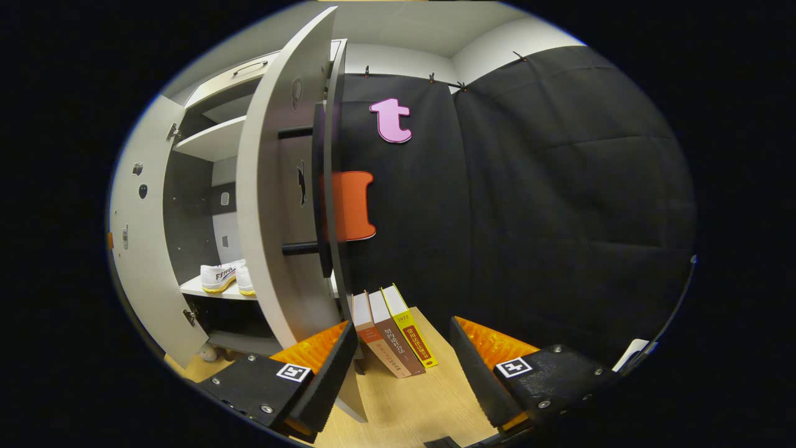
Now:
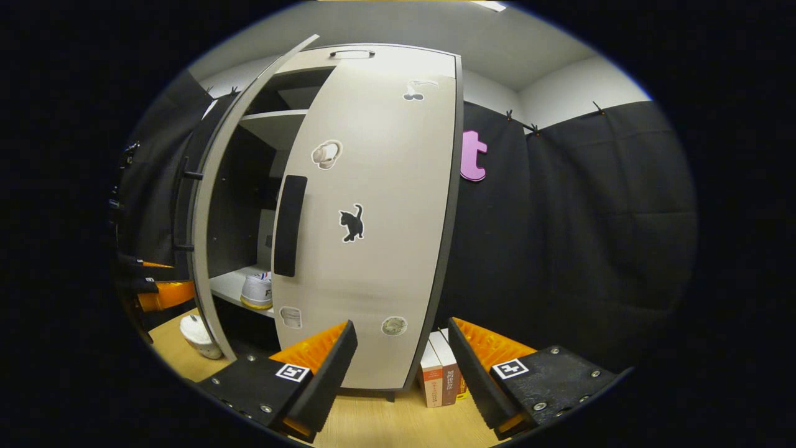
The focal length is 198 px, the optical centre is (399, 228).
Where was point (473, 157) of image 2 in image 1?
[395, 122]
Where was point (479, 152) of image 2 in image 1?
[401, 115]
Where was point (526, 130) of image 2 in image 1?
[452, 88]
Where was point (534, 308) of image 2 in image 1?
[498, 258]
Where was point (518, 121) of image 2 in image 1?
[442, 82]
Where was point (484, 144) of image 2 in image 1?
[405, 108]
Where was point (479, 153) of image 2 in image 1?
[401, 116]
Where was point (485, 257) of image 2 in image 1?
[429, 214]
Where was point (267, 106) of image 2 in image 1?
[195, 128]
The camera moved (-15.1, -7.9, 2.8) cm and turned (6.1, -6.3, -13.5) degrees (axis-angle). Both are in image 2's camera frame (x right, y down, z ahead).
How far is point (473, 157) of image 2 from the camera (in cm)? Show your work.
Same point in image 1: (395, 122)
Lens distortion: too large to triangulate
Depth by eye ≈ 82.3 cm
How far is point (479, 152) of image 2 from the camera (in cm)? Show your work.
Same point in image 1: (401, 115)
Lens distortion: too large to triangulate
Depth by eye ≈ 84.1 cm
